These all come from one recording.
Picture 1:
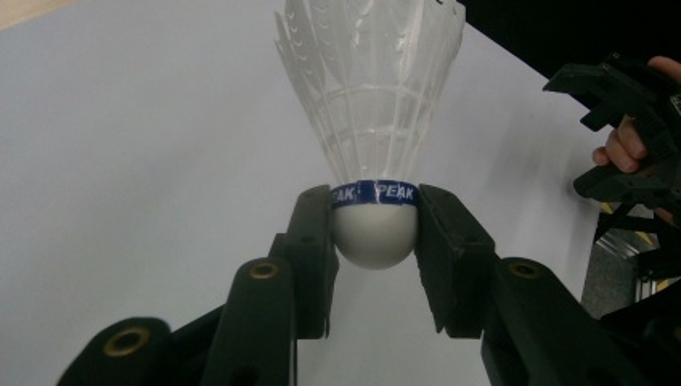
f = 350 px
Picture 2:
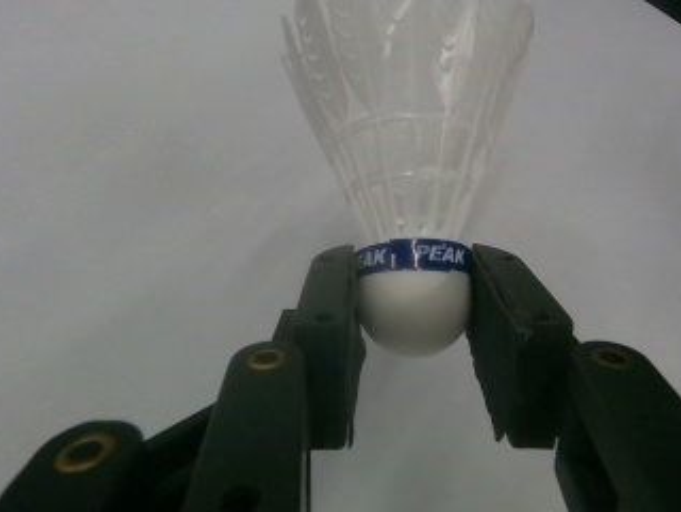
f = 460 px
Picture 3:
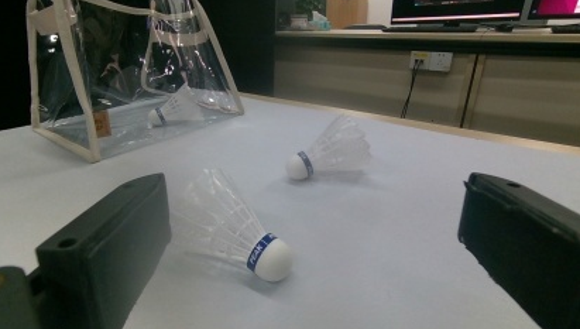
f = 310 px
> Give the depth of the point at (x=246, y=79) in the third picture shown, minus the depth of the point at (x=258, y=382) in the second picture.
1153 mm
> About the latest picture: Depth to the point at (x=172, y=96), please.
454 mm
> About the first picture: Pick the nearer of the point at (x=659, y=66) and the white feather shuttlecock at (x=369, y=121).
the white feather shuttlecock at (x=369, y=121)
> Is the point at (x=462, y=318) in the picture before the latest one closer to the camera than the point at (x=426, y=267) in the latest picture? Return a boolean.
true
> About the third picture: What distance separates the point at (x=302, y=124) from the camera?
468 mm
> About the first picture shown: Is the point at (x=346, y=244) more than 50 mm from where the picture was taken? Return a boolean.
true
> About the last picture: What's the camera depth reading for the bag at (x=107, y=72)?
395 mm
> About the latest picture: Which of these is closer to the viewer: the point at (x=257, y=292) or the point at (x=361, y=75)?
the point at (x=257, y=292)
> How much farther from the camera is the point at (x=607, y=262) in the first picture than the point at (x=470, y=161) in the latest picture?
1054 mm
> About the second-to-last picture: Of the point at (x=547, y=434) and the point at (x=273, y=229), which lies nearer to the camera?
the point at (x=547, y=434)
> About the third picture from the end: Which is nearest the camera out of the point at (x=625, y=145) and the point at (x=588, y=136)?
the point at (x=625, y=145)
